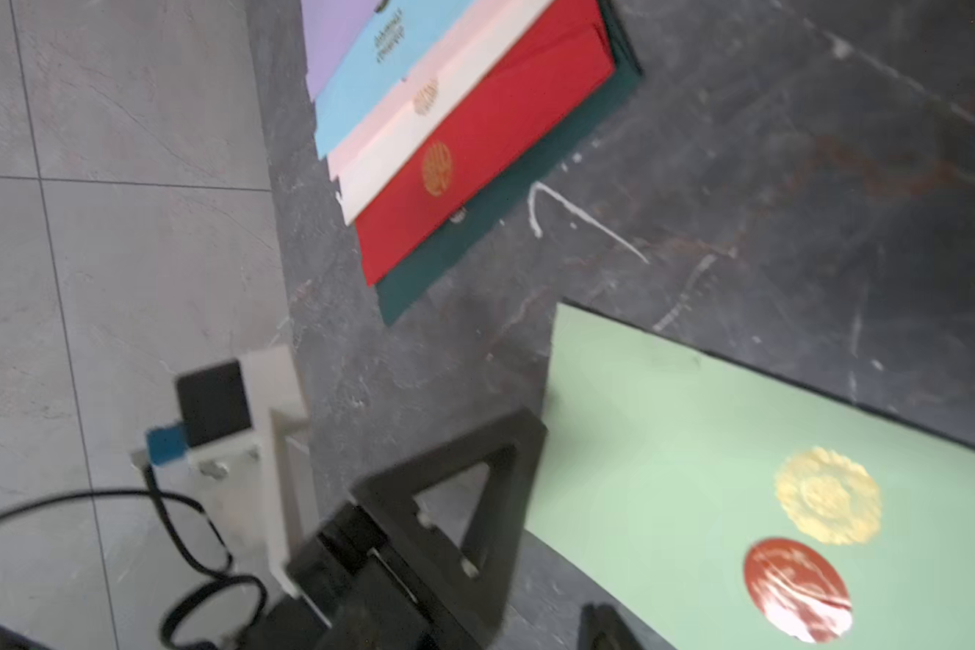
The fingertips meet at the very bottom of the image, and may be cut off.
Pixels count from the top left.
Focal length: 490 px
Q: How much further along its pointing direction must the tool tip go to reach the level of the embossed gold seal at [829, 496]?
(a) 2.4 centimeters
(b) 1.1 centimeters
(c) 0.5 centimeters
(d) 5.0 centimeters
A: d
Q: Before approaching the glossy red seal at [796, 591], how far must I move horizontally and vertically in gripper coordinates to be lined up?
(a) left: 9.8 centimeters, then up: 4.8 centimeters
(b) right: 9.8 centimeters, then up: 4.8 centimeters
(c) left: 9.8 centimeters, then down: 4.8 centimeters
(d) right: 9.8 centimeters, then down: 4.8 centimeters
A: d
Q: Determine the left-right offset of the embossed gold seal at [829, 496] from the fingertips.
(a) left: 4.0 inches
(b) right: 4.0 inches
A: b
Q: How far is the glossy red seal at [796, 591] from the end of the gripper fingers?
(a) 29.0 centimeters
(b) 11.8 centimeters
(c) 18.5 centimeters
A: b
